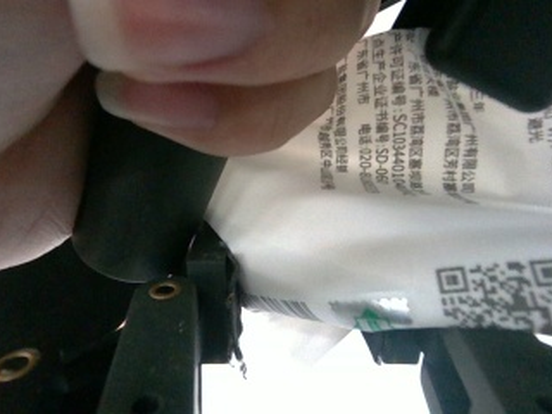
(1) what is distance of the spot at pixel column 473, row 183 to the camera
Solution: 2.9 in
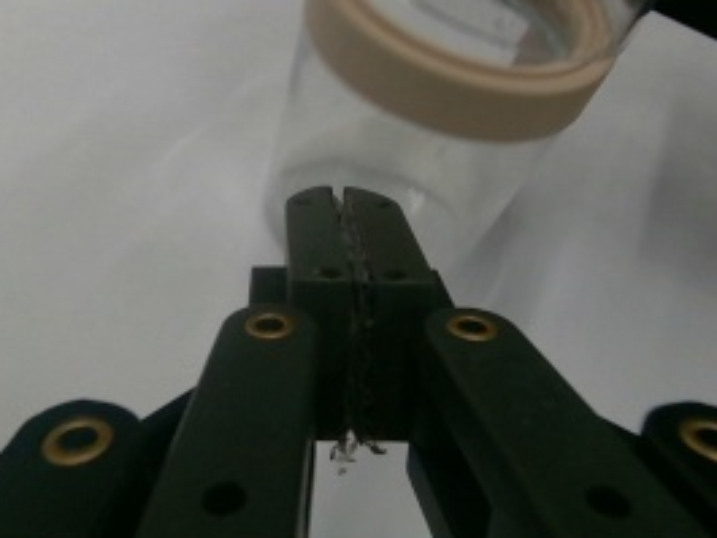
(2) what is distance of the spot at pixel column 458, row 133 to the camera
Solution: 5.3 in
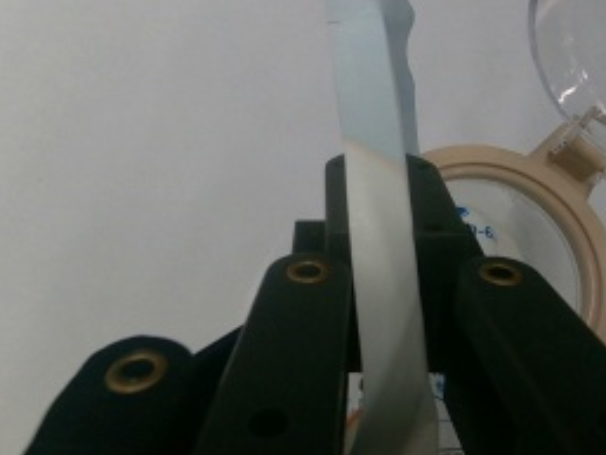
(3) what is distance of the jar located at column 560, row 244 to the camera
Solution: 5.8 in
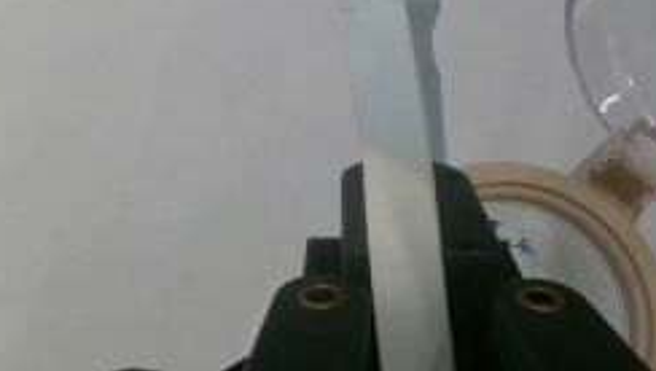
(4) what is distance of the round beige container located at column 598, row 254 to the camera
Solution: 5.8 in
